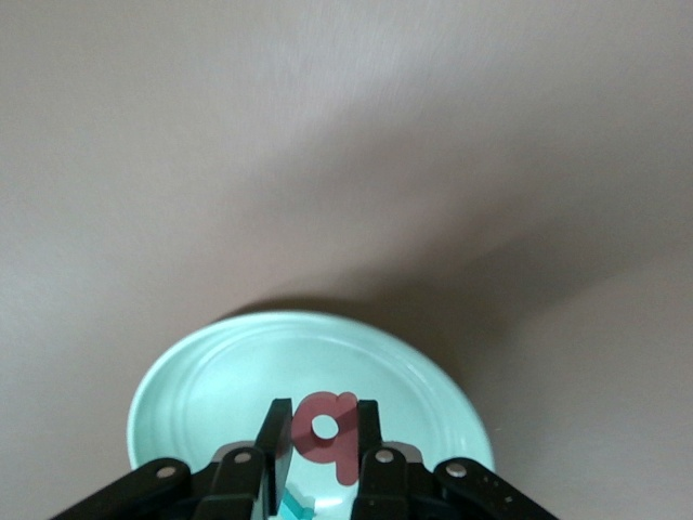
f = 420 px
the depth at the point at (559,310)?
Approximately 20.5cm.
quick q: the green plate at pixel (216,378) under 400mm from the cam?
yes
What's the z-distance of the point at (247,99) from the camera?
About 18.6cm.
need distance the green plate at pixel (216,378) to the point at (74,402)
About 10.3cm.
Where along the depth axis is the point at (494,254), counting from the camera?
19.9cm from the camera.
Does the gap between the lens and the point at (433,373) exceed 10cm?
yes
